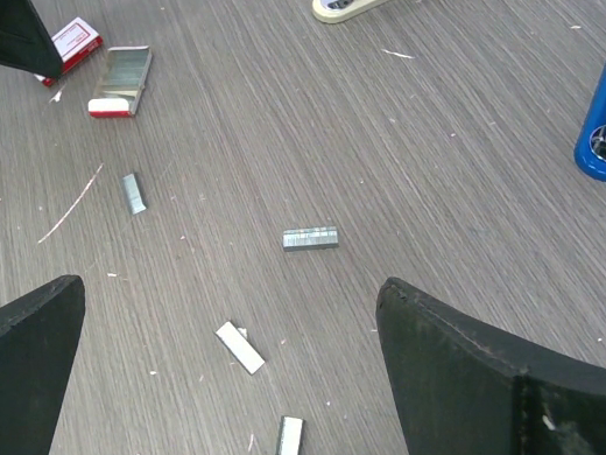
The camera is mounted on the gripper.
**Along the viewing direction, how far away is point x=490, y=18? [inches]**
15.8

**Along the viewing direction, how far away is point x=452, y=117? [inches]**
14.5

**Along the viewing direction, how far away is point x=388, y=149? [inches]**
14.3

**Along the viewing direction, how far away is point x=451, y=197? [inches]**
13.5

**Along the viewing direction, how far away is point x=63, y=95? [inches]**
16.8

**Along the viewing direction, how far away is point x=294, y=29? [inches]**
16.6

